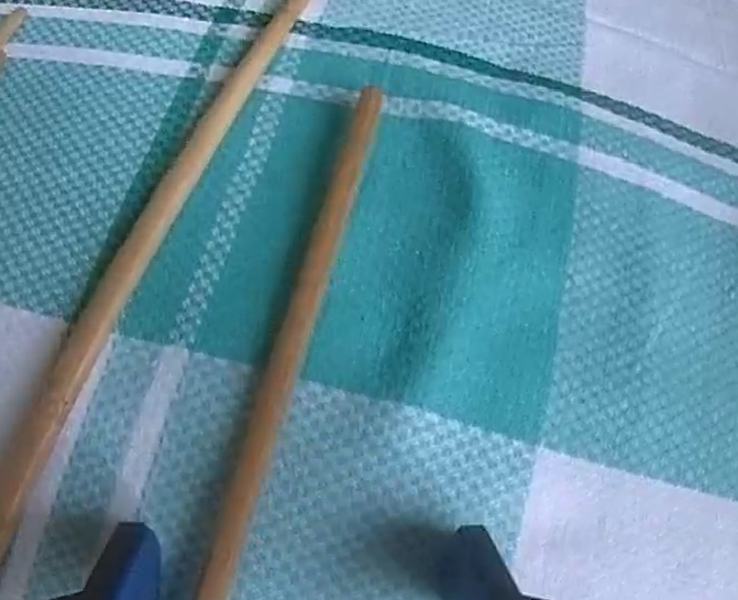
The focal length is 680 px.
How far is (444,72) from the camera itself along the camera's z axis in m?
0.169

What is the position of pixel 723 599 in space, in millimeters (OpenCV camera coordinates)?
(78, 62, 121)

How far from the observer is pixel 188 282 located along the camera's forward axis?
0.139m

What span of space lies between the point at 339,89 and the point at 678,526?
128mm

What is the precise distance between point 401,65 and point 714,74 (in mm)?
101

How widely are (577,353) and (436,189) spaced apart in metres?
0.049

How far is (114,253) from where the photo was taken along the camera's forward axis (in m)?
0.140

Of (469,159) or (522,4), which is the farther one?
(522,4)

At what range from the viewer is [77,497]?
119 mm

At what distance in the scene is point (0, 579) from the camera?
0.110m

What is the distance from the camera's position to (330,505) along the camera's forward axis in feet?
0.402

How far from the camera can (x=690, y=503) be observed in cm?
12.9

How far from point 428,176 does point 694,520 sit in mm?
97

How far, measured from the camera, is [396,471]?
12.6cm

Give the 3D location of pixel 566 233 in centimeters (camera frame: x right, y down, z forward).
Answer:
(4.6, -1.6, 15.3)

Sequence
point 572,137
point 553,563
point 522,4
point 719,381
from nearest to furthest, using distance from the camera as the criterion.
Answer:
point 553,563
point 719,381
point 572,137
point 522,4

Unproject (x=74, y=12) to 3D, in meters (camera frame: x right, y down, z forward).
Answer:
(-0.083, -0.086, 0.171)

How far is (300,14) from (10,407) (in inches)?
4.95

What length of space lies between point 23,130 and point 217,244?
0.064 m

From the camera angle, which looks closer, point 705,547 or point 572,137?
point 705,547

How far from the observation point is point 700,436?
0.444 ft

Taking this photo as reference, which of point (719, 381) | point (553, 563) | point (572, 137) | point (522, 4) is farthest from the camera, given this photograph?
point (522, 4)

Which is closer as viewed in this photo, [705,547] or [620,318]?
[705,547]
